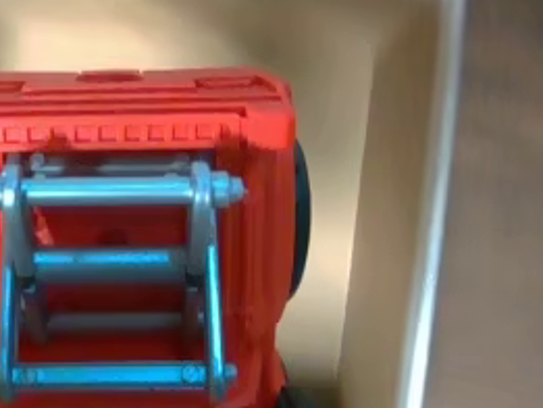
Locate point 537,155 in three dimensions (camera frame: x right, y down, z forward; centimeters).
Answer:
(10.6, -2.0, 31.0)

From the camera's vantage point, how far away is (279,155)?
0.285ft

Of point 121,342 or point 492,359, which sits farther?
point 492,359

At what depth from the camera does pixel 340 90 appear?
0.297 metres

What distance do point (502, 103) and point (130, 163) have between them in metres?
0.254

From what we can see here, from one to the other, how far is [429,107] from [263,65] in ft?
0.288

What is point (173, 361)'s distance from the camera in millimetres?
85

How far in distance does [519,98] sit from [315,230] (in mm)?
100

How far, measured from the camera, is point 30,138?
0.259 ft

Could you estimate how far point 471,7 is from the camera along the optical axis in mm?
310

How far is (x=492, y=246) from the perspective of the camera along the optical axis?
12.10 inches

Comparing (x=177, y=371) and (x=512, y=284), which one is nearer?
(x=177, y=371)

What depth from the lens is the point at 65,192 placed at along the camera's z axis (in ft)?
0.249

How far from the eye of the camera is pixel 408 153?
24.7cm

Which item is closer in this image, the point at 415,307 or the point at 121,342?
the point at 121,342

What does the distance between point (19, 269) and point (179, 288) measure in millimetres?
21

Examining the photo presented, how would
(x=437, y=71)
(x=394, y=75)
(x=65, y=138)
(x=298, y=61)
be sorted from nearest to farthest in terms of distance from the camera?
(x=65, y=138) → (x=437, y=71) → (x=394, y=75) → (x=298, y=61)

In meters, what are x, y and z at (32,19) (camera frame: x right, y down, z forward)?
(-0.102, -0.080, 0.276)

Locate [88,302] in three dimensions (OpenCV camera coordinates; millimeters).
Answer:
(-24, 13, 86)

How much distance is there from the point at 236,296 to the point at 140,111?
0.026 meters

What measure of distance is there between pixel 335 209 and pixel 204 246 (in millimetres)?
218

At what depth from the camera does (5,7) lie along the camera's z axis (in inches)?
10.13

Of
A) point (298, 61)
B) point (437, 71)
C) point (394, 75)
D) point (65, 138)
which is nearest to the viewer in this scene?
point (65, 138)
